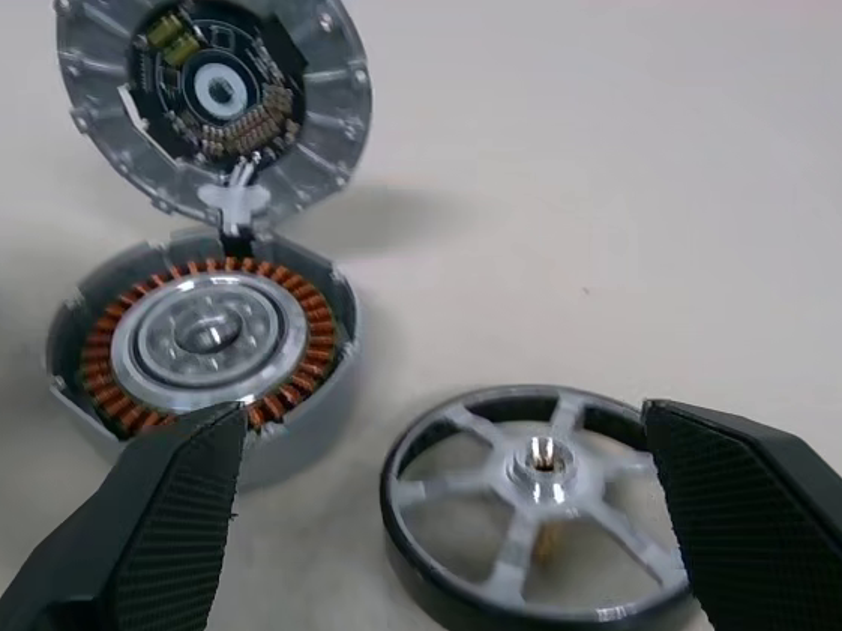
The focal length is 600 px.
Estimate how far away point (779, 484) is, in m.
0.069
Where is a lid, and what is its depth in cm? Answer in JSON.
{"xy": [227, 104], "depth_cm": 18.3}
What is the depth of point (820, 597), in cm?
6.3
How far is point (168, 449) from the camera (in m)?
0.077
